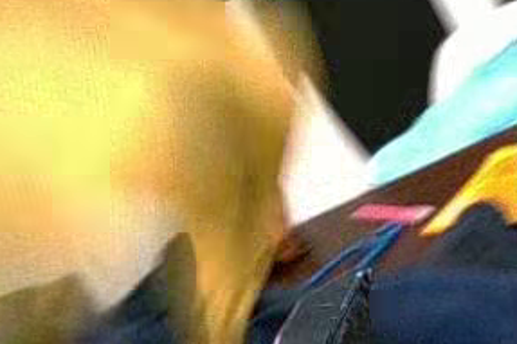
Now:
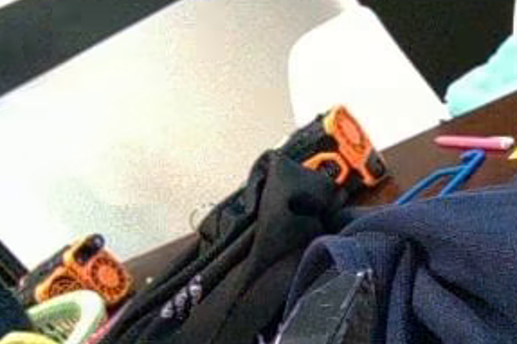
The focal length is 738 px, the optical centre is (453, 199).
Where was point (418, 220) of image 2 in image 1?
hidden
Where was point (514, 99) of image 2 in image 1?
[431, 172]
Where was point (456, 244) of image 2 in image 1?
hidden
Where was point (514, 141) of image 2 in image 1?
[429, 213]
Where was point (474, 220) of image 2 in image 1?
hidden
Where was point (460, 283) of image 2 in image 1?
out of view
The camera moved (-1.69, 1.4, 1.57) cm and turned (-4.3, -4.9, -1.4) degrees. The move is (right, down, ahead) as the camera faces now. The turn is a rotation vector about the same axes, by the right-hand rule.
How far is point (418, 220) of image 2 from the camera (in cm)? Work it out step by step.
Same point in image 1: hidden, so can't triangulate
Estimated depth: about 26.1 cm
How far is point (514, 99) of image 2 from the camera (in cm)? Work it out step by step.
Same point in image 1: (431, 172)
Lens distortion: small
With the camera's turn undone = (431, 172) rotated by (4.3, 4.9, 1.4) degrees = (496, 116)
Parallax in x = 496 - 514 = -18 px
Pixels from centre = 496 - 453 = 43 px
Depth = (focal length * move right - pixels from centre * move ahead) / parallax = (738 * (-1.69) - 43 * 1.57) / (-18) = (-1247.22 - 67.51) / (-18) = -1314.73 / (-18) = 73.0 cm
